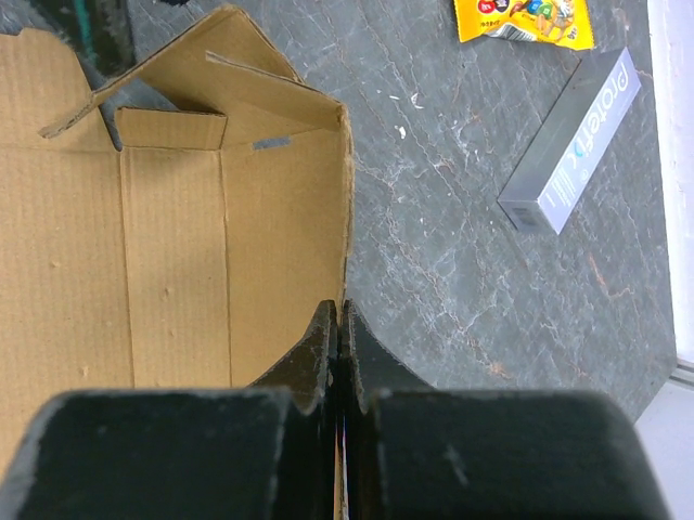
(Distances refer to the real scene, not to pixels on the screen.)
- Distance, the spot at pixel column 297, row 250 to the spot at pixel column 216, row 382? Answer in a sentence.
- Between the spot at pixel column 297, row 250 and the spot at pixel column 216, row 382, the distance is 101 mm.
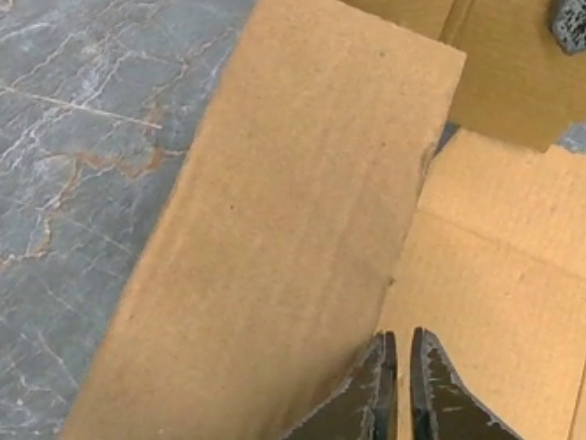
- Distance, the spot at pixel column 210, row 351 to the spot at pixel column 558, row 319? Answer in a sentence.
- Between the spot at pixel column 210, row 351 and the spot at pixel column 558, row 319, the distance is 156 mm.
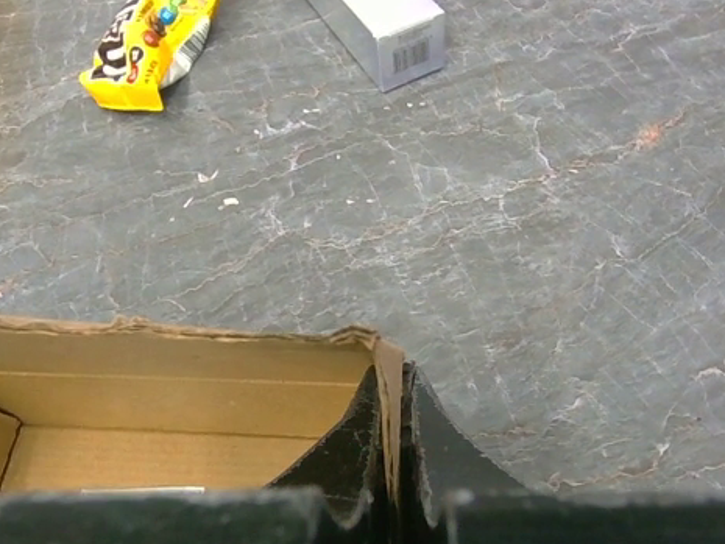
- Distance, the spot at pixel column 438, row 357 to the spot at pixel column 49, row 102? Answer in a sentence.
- Between the spot at pixel column 438, row 357 and the spot at pixel column 49, row 102, the distance is 294 mm.
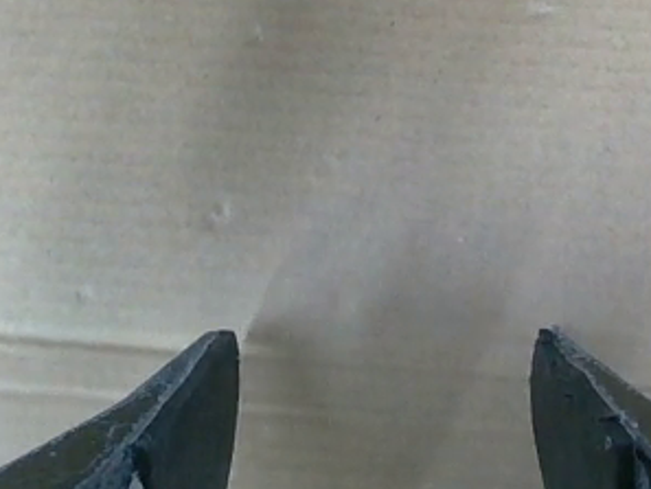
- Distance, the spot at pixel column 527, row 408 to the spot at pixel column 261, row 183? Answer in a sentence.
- Between the spot at pixel column 527, row 408 and the spot at pixel column 261, row 183, the distance is 65 mm.
